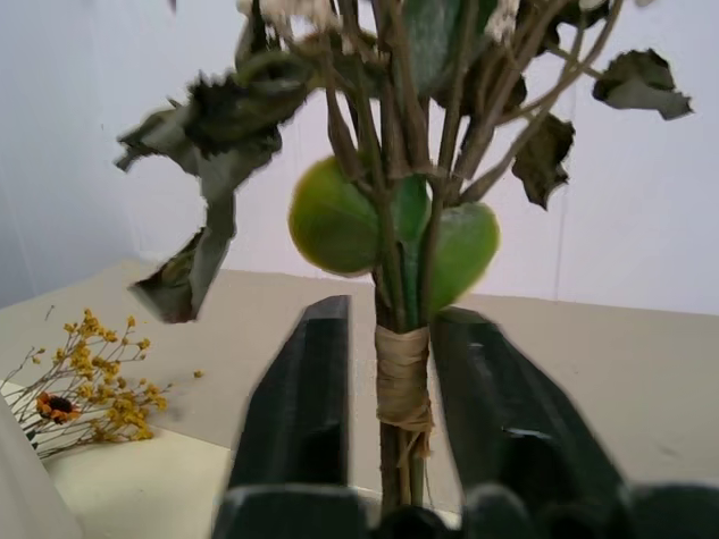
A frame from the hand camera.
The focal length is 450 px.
* **distance camera to the bound stem at <400, 387> (inches):** 4
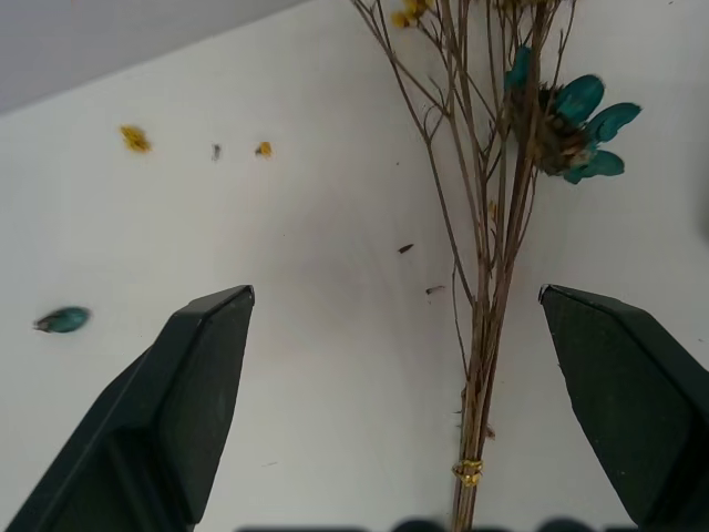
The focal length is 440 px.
* **distance camera to the spot at pixel <403, 237> (inches):** 7
